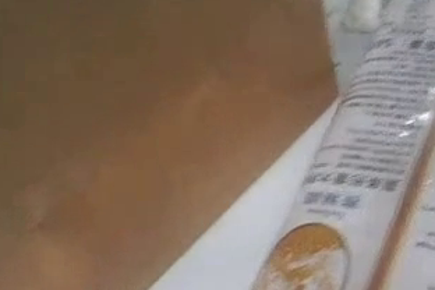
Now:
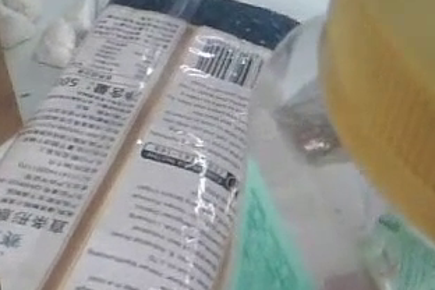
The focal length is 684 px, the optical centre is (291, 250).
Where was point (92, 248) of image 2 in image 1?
[426, 204]
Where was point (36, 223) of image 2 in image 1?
[371, 184]
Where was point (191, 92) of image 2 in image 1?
out of view
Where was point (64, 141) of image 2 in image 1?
[386, 102]
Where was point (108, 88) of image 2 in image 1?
[421, 43]
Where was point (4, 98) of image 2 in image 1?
[326, 68]
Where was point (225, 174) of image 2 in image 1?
out of view
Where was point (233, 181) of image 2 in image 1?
out of view
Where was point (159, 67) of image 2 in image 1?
out of view
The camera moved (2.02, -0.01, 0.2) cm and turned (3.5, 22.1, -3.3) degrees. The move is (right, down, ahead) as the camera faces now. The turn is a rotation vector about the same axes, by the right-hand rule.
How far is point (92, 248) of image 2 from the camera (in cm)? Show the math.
Same point in image 1: (426, 204)
Lens distortion: small
Without the rotation = (426, 204) rotated by (-3.5, -22.1, 3.3) degrees = (160, 247)
Shift in x = 160 - 92 = 68 px
Pixels from centre = 160 - 291 = -131 px
Depth = (focal length * move right - pixels from centre * move ahead) / shift = (684 * 2.02 - (-131) * 0.2) / 68 = (1381.68 - (-26.2)) / 68 = 1407.88 / 68 = 20.7 cm
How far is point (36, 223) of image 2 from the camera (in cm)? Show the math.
Same point in image 1: (371, 184)
Lens distortion: small
Without the rotation = (371, 184) rotated by (-3.5, -22.1, 3.3) degrees = (105, 222)
Shift in x = 105 - 36 = 69 px
Pixels from centre = 105 - 291 = -186 px
Depth = (focal length * move right - pixels from centre * move ahead) / shift = (684 * 2.02 - (-186) * 0.2) / 69 = (1381.68 - (-37.2)) / 69 = 1418.88 / 69 = 20.6 cm
